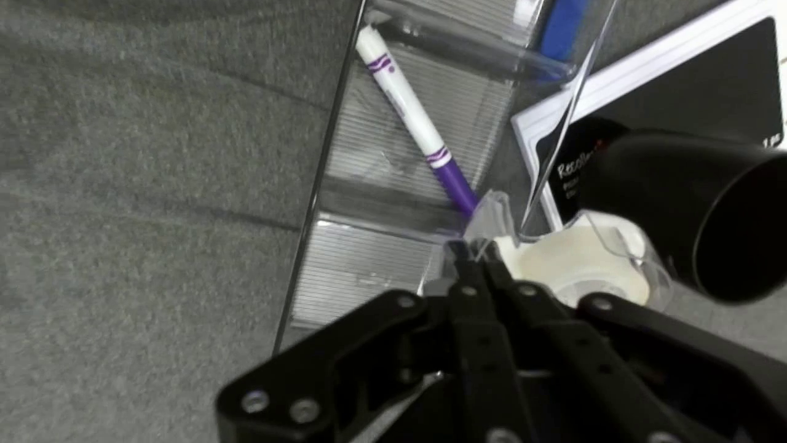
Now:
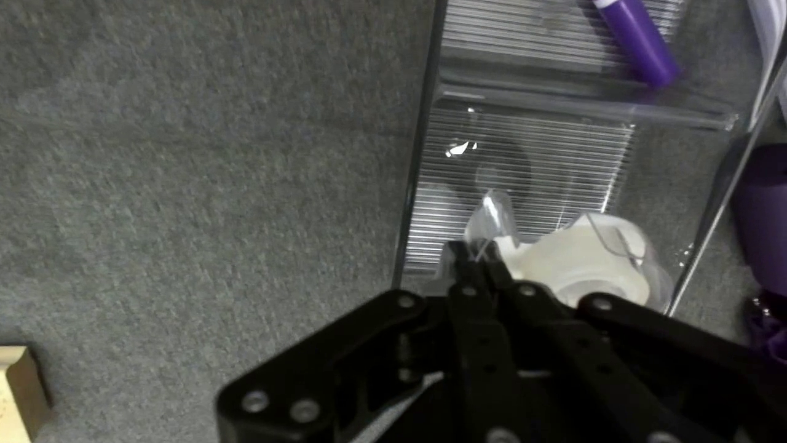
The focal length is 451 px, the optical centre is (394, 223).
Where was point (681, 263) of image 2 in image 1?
hidden
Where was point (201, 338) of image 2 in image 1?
[116, 370]
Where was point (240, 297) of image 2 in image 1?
[154, 338]
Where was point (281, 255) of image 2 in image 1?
[194, 307]
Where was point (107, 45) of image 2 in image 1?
[80, 147]
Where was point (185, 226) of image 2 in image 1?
[118, 280]
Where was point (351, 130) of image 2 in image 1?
[260, 222]
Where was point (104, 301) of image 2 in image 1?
[34, 335]
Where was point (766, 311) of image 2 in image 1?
hidden
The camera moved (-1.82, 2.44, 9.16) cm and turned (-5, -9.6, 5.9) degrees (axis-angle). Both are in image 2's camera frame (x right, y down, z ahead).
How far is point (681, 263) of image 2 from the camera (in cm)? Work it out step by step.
In image 1: hidden, so can't triangulate
Estimated depth ≈ 27.8 cm
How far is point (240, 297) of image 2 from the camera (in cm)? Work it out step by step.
In image 1: (154, 338)
Lens distortion: small
With the camera's turn undone = (154, 338) rotated by (5, 9.6, -5.9) degrees = (257, 309)
Parallax in x = 257 - 240 = 17 px
Pixels from centre = 257 - 394 = -137 px
Depth = (focal length · move right - pixels from centre · move ahead) / parallax = (451 · (-1.82) - (-137) · 9.16) / 17 = (-820.82 - (-1254.92)) / 17 = 434.1 / 17 = 25.5 cm
